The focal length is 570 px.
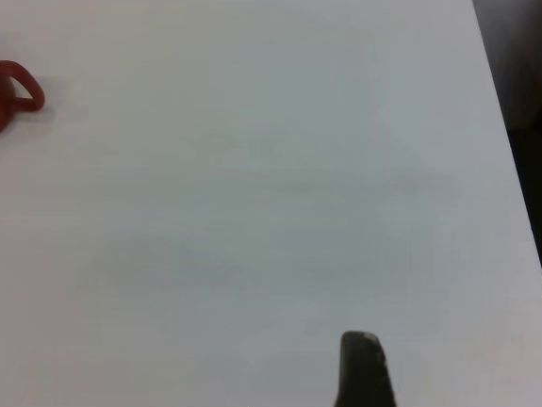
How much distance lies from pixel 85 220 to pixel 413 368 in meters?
0.316

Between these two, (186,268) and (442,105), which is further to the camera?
(442,105)

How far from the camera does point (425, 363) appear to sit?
18.29 inches

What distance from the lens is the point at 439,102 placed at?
602 mm

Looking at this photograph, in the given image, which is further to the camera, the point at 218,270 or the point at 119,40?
the point at 119,40

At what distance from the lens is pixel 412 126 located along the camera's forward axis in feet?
1.923

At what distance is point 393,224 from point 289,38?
0.254 meters

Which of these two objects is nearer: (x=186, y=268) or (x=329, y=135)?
(x=186, y=268)

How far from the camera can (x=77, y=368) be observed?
0.461 meters

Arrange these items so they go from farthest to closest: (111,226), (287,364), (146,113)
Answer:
1. (146,113)
2. (111,226)
3. (287,364)

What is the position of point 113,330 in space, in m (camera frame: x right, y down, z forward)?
(-0.131, 0.106, 0.477)

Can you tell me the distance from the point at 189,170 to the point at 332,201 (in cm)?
14.1

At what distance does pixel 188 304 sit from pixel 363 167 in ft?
0.705

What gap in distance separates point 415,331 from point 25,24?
53.6cm

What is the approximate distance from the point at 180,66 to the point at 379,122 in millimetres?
222

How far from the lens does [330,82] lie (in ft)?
2.021

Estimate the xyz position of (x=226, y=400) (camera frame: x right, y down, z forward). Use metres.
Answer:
(-0.035, 0.155, 0.449)

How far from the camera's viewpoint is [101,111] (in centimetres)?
59.5

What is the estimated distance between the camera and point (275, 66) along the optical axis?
2.059 feet

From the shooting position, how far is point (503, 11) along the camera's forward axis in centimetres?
92.6

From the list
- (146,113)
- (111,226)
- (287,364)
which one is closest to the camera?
(287,364)

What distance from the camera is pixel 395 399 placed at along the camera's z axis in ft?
1.480

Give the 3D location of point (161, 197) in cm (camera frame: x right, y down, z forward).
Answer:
(-10.4, -0.6, 54.3)
